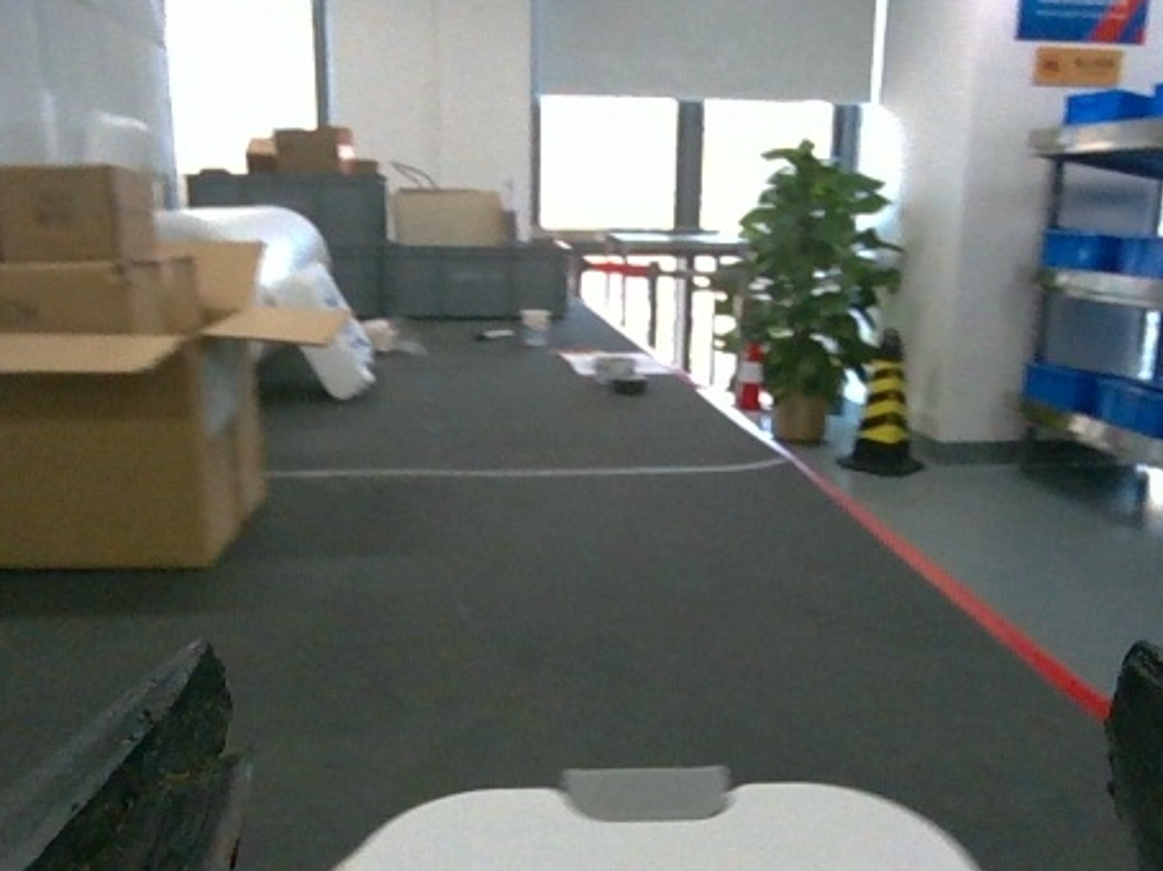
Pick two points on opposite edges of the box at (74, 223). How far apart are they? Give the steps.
Actual span: about 9.4 cm
Edges: (74, 167), (74, 260)
Span in the image = 260 - 167 = 93 px
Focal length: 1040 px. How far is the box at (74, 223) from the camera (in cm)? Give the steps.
Distance = focal length * actual span / span in the image = 1040 * 9.4 / 93 = 105.1 cm
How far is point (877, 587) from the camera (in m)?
1.069
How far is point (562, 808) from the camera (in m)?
0.396
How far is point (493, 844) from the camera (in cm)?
37.4
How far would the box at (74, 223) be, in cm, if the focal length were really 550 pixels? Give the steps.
Distance = focal length * actual span / span in the image = 550 * 9.4 / 93 = 55.6 cm
